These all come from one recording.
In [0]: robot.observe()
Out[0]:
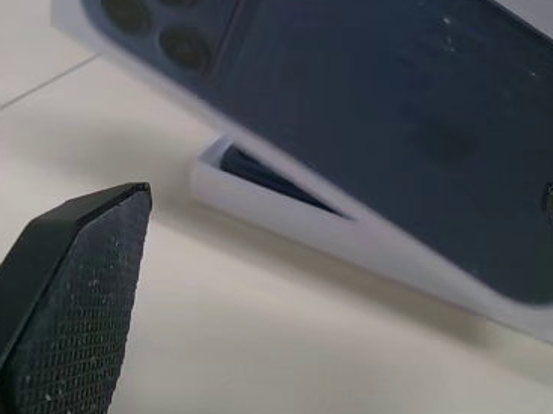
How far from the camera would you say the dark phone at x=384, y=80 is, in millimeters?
The camera is 143mm from the dark phone at x=384, y=80.
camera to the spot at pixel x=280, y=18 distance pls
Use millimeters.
145mm.
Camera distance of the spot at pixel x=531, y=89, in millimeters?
Somewhere near 128mm.
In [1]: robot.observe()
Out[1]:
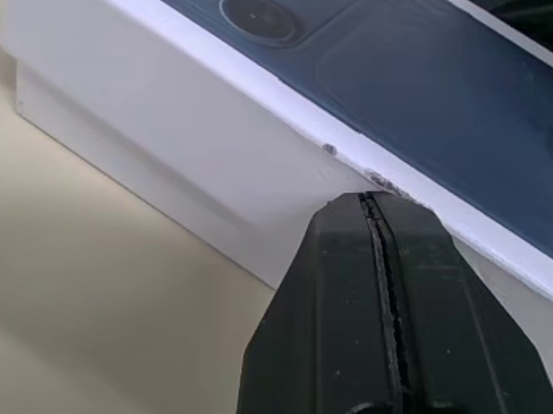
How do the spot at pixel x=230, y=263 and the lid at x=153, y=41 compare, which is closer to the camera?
The lid at x=153, y=41, it seems.
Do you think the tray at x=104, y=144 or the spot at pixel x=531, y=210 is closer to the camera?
The spot at pixel x=531, y=210, it seems.
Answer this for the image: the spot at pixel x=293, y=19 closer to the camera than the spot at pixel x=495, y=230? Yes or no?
no
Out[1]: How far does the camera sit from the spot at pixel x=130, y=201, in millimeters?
The spot at pixel x=130, y=201 sits about 138mm away.
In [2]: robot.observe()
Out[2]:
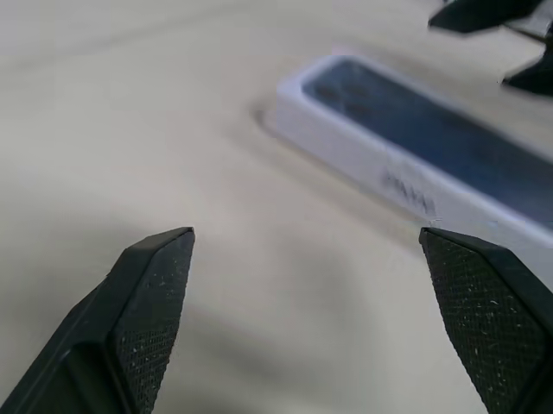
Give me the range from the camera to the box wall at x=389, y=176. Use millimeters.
Roughly 179mm.
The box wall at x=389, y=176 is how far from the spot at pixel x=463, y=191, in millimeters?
I'd say 36mm.
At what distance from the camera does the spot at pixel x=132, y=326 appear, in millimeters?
Roughly 62mm.
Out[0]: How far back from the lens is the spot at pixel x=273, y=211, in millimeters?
Roughly 230mm.
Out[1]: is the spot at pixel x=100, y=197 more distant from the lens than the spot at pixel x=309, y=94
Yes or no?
yes
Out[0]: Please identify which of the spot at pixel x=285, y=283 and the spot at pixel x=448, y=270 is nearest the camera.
That would be the spot at pixel x=448, y=270.
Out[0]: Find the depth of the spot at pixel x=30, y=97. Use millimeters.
Approximately 307mm.
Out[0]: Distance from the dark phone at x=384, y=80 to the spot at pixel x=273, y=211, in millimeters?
Best guess: 97mm.
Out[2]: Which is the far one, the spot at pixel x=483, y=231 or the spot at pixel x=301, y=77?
Looks like the spot at pixel x=301, y=77.
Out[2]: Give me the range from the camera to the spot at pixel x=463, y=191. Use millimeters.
It's about 165mm away.
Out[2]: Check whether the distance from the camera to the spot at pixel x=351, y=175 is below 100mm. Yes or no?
no
